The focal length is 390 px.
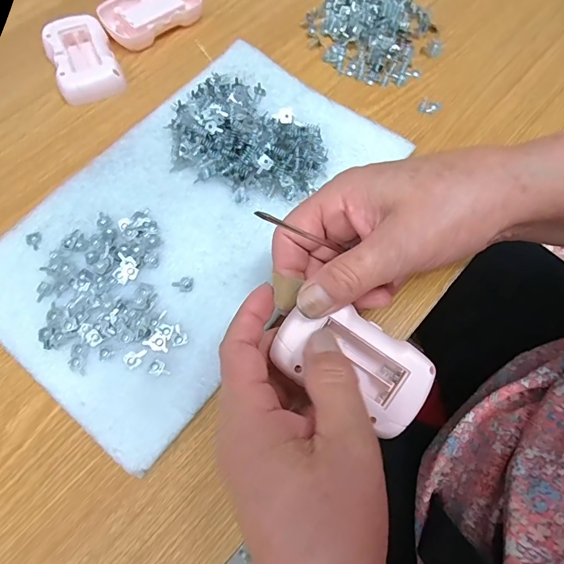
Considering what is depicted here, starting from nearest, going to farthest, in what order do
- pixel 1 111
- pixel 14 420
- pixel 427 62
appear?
pixel 14 420
pixel 1 111
pixel 427 62

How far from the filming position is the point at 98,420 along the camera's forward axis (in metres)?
0.23

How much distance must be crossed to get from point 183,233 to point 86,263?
69 millimetres

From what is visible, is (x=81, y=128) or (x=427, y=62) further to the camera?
(x=427, y=62)

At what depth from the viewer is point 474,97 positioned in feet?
1.18

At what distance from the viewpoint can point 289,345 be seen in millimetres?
210

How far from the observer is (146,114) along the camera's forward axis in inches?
13.19

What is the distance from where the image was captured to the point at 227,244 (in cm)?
27.9

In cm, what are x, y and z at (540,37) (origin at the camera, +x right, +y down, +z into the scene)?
(25.5, -24.1, 39.3)

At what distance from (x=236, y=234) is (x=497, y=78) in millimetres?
294

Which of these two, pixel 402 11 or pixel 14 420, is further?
pixel 402 11

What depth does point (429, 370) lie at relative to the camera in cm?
20.7

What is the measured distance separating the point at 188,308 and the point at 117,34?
28.1cm

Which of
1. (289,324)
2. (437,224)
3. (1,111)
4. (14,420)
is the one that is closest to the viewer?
(437,224)

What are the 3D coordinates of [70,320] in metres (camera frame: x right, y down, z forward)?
(-0.137, 0.025, 0.253)

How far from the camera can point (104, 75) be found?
331 mm

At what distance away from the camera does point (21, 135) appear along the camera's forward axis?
12.85 inches

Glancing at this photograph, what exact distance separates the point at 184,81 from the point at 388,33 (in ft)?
0.65

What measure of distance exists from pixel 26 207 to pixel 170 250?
0.403 feet

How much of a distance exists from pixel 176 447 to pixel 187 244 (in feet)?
0.45

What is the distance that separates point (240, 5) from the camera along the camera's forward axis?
1.312 ft

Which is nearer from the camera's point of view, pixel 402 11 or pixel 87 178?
pixel 87 178

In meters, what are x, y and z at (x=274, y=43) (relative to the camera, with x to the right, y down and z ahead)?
(-0.008, -0.228, 0.382)
